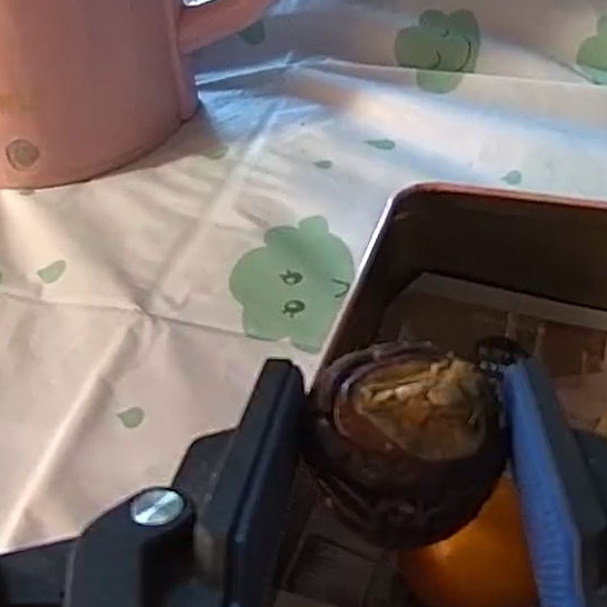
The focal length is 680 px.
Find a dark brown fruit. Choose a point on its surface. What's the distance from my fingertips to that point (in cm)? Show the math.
Where the fingertips would meet: at (400, 384), depth ≈ 13.1 cm
Dark brown fruit: at (406, 431), depth ≈ 10.3 cm
Ahead = object depth - fingertip depth = 10.3 - 13.1 = -2.8 cm
Right of the fingertips ≈ 0.1 cm
Down from the fingertips ≈ 0.1 cm
Straight-line distance = √(ahead² + right² + down²) = √((-2.8)² + 0.1² + 0.1²) = 2.8 cm
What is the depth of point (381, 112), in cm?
32.3
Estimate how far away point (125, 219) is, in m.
0.264
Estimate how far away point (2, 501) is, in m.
0.152
